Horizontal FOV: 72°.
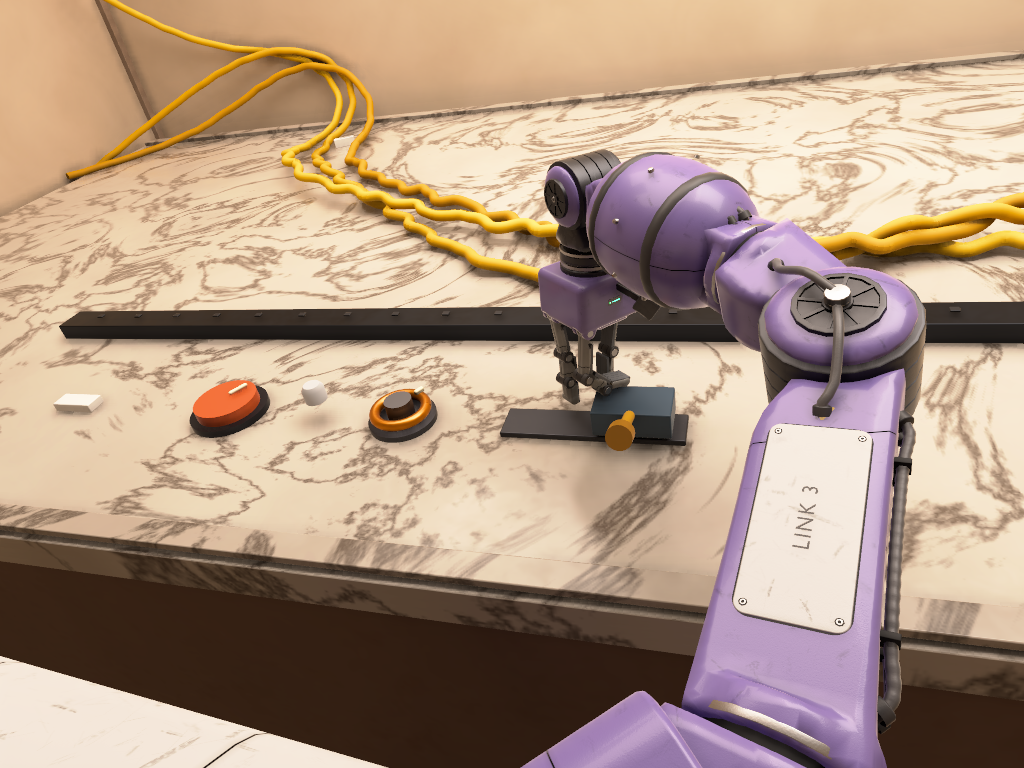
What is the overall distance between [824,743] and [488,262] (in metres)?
1.00

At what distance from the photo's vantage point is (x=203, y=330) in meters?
1.20

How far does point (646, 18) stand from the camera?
203.8 cm

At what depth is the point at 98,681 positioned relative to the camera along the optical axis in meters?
1.12

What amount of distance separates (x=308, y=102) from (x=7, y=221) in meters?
1.00

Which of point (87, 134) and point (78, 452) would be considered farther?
point (87, 134)

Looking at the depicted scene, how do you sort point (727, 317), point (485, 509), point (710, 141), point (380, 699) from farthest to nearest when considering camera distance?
1. point (710, 141)
2. point (380, 699)
3. point (485, 509)
4. point (727, 317)

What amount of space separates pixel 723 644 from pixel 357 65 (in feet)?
7.88

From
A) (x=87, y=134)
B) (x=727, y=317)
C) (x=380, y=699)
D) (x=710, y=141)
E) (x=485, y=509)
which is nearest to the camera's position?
(x=727, y=317)

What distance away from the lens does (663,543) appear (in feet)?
2.24

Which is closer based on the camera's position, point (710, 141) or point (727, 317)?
point (727, 317)

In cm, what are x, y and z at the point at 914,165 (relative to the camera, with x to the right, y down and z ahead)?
(75.6, -41.1, 132.7)

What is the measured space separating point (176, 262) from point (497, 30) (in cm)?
123.6

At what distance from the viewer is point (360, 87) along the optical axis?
226.5 cm

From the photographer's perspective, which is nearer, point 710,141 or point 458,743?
point 458,743

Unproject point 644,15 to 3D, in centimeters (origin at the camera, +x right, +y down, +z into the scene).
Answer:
(38.2, -106.2, 203.4)

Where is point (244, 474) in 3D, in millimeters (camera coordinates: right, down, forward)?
(-334, 113, 881)

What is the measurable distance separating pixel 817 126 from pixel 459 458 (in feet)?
4.12

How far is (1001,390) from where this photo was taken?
2.571 feet

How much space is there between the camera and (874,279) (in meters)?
0.45

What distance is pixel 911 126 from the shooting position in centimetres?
149.7

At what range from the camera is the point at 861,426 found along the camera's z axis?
0.40m

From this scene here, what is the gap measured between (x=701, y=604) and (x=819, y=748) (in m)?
0.31
